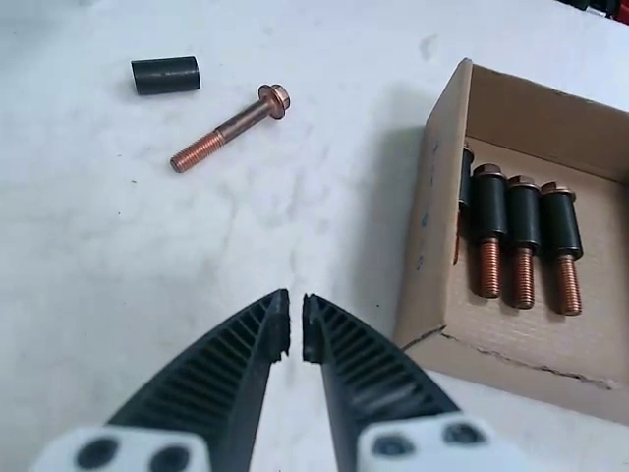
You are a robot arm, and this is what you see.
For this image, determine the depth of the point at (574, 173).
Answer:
The camera is 286mm from the point at (574, 173).
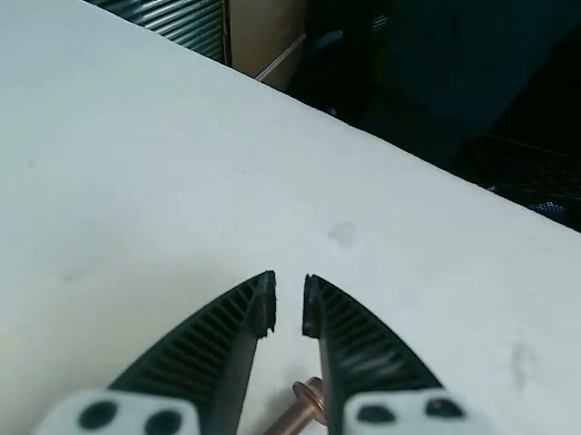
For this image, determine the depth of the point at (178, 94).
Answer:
The camera is 303mm from the point at (178, 94).
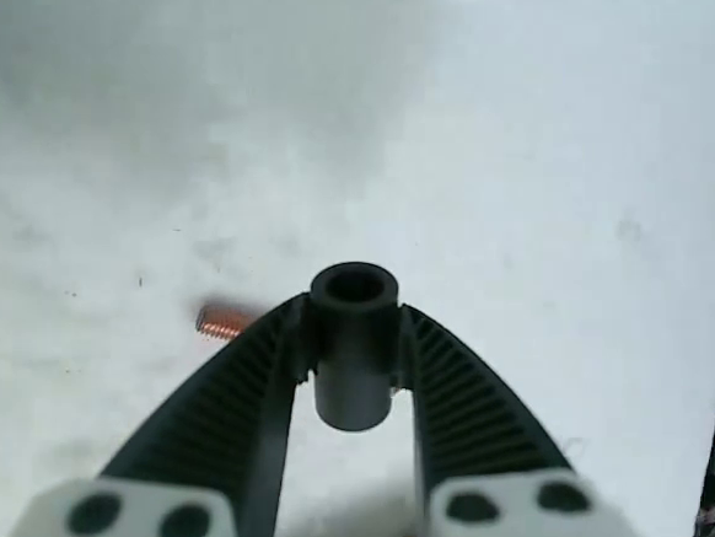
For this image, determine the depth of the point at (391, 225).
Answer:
The camera is 200mm from the point at (391, 225).
